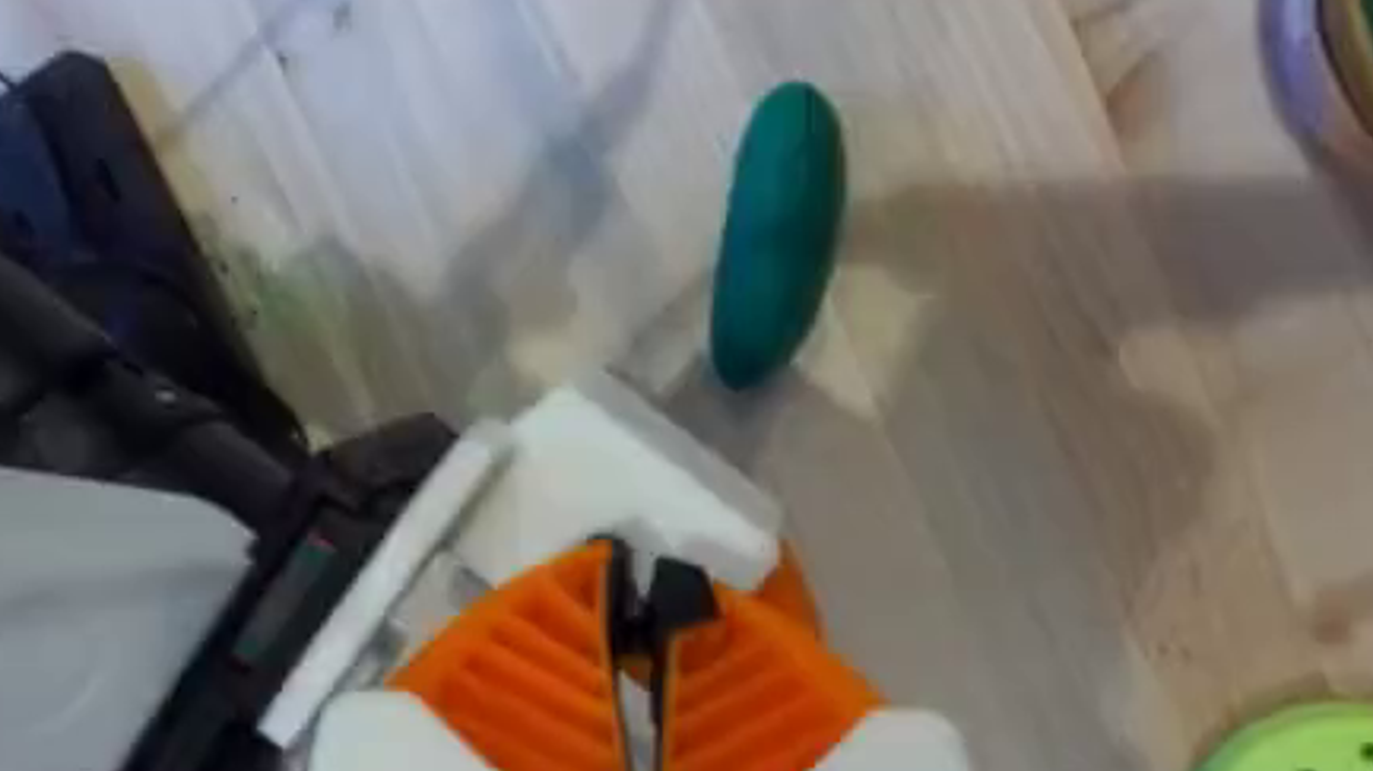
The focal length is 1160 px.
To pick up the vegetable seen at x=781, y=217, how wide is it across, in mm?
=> My estimate is 35 mm.
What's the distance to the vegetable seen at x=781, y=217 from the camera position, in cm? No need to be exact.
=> 34 cm, roughly.
